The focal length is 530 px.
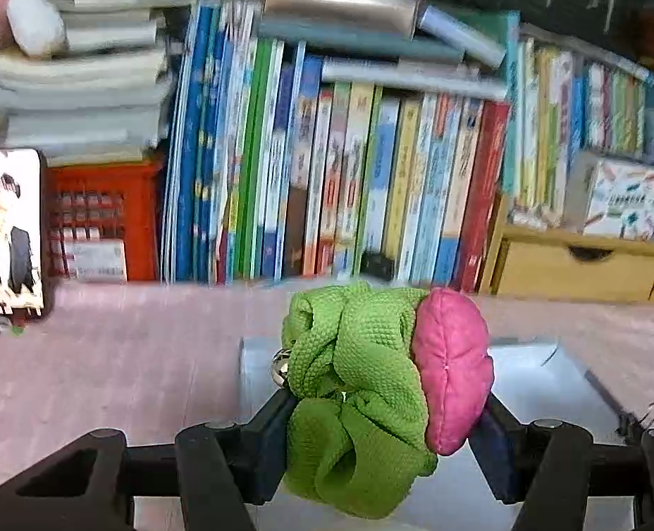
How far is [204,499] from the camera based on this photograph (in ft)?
0.241

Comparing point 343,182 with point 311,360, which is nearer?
point 311,360

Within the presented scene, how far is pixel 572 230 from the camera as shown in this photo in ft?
1.965

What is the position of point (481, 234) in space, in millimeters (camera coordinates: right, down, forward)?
(177, -36, 587)

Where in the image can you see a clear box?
[539, 385]

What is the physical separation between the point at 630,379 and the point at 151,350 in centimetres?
46.3

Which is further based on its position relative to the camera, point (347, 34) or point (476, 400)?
point (347, 34)

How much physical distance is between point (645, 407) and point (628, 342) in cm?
12.2

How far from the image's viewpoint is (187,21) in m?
0.460

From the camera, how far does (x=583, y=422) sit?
39.6 centimetres

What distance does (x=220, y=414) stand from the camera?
1.256ft

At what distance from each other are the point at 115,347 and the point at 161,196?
16.9 centimetres

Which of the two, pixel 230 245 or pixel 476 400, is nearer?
pixel 476 400

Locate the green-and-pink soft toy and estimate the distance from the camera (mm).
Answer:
(377, 393), 127 mm

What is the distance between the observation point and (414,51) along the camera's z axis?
51.3 cm

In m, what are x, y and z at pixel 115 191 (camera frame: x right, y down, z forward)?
(-0.212, -0.073, 0.493)

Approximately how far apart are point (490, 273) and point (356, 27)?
1.044ft

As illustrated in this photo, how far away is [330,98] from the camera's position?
1.741ft

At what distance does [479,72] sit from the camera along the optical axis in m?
0.536
